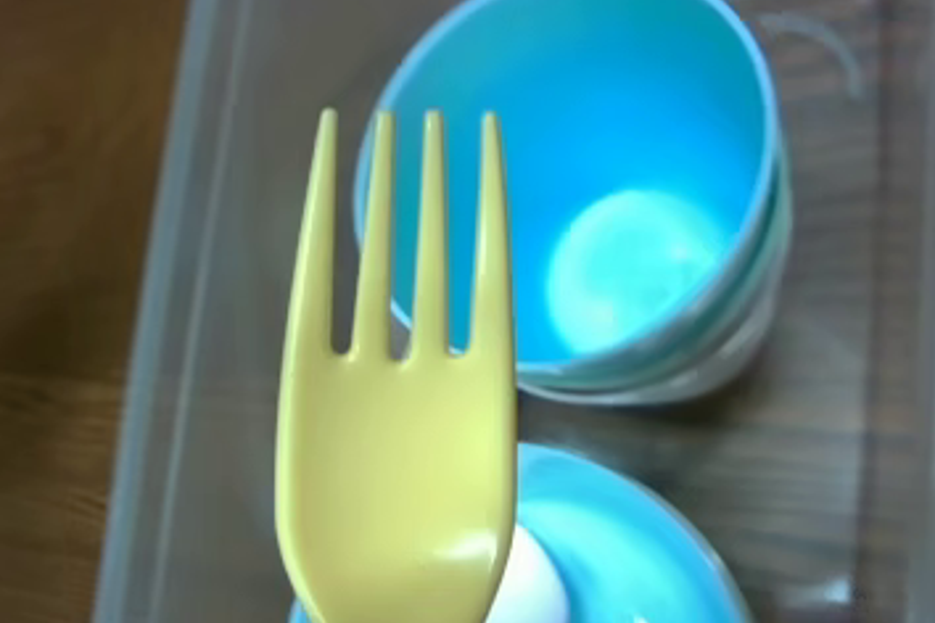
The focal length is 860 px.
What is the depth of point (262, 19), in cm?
36.4
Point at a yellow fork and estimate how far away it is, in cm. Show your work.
Position in the image: (397, 479)
Endpoints: (278, 498), (513, 498)
Apparent size = 513 - 278 = 235 px
True size ≈ 2.6 cm
Depth = focal length * true size / apparent size = 860 * 2.6 / 235 = 9.5 cm
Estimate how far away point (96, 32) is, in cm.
41.5
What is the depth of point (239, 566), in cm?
32.4
